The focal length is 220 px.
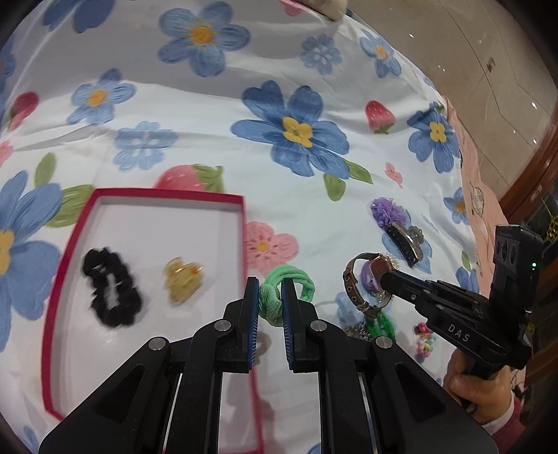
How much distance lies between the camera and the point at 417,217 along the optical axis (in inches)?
17.79

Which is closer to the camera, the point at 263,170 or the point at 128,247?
the point at 128,247

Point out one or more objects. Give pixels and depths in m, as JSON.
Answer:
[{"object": "red tray", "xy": [167, 199], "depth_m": 0.257}]

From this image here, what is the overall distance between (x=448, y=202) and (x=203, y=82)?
765 millimetres

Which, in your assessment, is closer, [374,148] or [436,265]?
[436,265]

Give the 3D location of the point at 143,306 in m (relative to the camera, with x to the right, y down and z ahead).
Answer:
(-0.128, 0.079, 0.182)

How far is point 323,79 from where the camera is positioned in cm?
41.8

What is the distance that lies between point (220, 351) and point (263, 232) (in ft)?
0.706

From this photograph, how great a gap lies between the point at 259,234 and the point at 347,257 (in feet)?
0.438

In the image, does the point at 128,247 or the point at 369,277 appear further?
the point at 369,277

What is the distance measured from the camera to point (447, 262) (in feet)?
1.339

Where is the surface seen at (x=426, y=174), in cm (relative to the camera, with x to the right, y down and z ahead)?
(51.1, -17.9, 54.1)

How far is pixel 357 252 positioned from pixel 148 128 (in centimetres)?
40.6

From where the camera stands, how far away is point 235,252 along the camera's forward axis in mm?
251

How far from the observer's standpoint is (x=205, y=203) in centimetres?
27.1

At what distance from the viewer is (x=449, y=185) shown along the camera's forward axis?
518mm

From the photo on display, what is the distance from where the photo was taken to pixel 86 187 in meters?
0.225

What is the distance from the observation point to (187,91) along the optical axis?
339 millimetres
